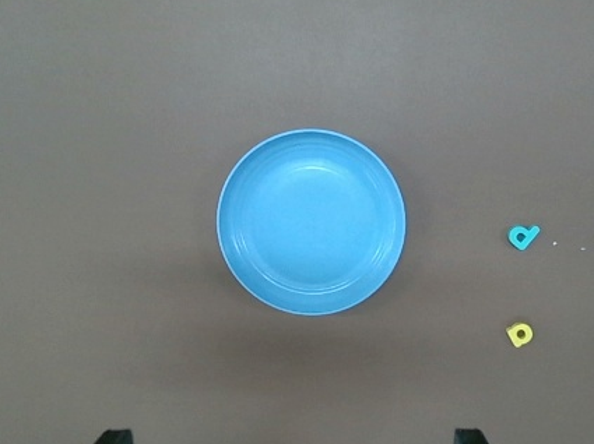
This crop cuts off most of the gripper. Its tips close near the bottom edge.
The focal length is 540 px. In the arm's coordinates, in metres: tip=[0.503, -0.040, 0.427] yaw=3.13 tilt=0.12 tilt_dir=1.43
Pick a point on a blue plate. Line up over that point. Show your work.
Blue plate: pixel (312, 217)
Going straight down, the gripper lands at: (326, 211)
Gap right in the image ≈ -0.015 m
Gap up in the image ≈ -0.005 m
Image right, in the arm's axes = (cos(yaw), sin(yaw)) = (cos(3.13), sin(3.13)) = (-1.000, 0.012)
Image up, in the arm's axes = (-sin(yaw), cos(yaw)) = (-0.012, -1.000)
Move = gap right × image right + gap up × image up = -0.015 × (-1.000, 0.012) + (-0.005) × (-0.012, -1.000) = (0.015, 0.005) m
New position = tip + move = (0.503, -0.040) + (0.015, 0.005) = (0.518, -0.035) m
Distance to move = √(0.015² + 0.005²) = 0.016 m
Lined up before moving (within 0.02 m)? 0.016 < 0.02, so yes
